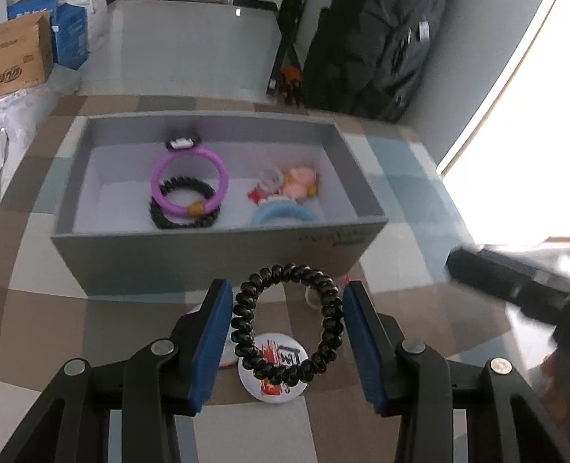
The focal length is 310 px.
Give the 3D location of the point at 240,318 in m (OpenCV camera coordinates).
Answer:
(-0.018, 0.036, 0.122)

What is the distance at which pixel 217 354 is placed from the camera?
8.9cm

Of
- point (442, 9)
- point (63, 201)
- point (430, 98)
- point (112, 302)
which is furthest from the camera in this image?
point (430, 98)

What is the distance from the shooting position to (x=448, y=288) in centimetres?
22.9

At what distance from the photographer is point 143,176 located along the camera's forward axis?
0.209m

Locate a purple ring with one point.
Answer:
(156,176)

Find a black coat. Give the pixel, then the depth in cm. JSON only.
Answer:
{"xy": [386, 26], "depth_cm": 37.7}

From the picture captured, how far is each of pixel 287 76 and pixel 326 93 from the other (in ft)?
2.117

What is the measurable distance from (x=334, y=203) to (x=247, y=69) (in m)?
1.241

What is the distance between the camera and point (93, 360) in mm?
135

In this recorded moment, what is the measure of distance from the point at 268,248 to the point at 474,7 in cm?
49.3

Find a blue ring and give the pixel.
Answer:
[284,214]

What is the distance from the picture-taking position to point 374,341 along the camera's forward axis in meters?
0.081

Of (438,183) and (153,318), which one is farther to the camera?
(438,183)

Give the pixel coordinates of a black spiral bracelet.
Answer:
[332,323]

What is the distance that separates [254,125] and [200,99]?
0.136 meters

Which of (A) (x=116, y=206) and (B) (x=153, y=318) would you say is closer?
(B) (x=153, y=318)

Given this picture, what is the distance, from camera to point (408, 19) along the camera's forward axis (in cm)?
35.1

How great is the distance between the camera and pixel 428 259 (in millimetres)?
243

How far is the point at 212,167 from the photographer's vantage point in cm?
22.2

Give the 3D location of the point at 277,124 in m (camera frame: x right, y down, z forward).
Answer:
(-0.006, -0.076, 0.208)

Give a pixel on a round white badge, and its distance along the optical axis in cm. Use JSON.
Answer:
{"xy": [281, 350], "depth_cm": 16.5}

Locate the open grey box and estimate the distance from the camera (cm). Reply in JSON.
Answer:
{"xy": [217, 254], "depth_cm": 15.0}
